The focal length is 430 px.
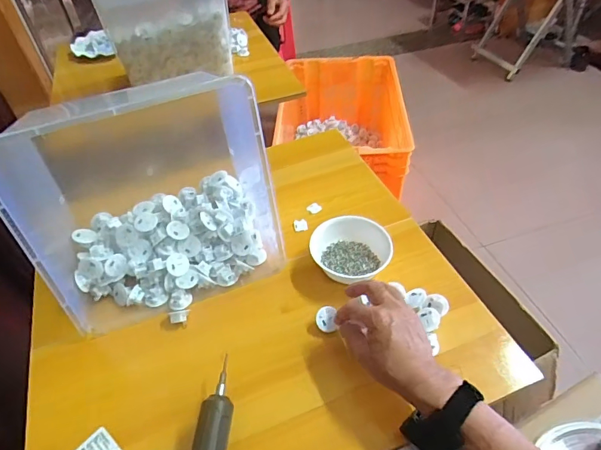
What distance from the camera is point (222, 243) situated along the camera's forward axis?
0.64 m

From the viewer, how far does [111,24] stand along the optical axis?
0.85 meters

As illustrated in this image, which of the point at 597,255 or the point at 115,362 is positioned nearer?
the point at 115,362

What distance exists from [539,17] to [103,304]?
85.90 inches

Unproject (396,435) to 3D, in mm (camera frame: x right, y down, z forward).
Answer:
(108, 235, 476)

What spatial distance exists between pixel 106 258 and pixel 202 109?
248 mm

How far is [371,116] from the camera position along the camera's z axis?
1544 mm

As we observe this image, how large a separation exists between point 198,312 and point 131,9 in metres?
0.62

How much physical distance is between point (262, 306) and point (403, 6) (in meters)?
2.17

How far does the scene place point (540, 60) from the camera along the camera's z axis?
1739mm

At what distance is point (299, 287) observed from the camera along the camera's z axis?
61.5cm

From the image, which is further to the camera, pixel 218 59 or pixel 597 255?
pixel 597 255

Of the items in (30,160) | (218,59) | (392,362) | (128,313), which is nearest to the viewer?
(392,362)

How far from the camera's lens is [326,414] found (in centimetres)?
50.2

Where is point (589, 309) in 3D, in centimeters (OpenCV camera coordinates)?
(93.1, 27.3, 137.4)

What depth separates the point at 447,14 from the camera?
2012mm

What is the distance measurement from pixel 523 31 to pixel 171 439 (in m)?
2.00

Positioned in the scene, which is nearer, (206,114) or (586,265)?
(206,114)

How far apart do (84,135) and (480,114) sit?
5.986 ft

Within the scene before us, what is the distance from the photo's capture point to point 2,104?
926 millimetres

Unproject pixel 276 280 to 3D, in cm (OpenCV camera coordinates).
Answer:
(-3.5, 8.2, 62.5)

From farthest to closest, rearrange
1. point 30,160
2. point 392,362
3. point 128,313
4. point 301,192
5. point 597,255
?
1. point 597,255
2. point 301,192
3. point 128,313
4. point 30,160
5. point 392,362

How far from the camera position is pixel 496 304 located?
3.147ft
